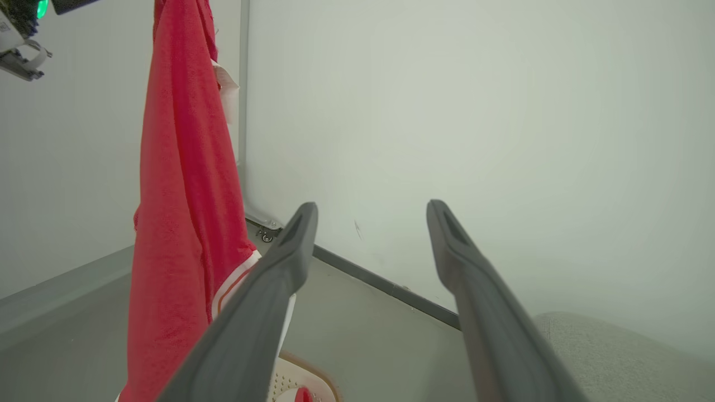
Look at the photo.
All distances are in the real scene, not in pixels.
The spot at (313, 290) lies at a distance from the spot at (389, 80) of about 631 mm.
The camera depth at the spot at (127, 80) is 626 mm.
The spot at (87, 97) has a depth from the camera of 574 mm.
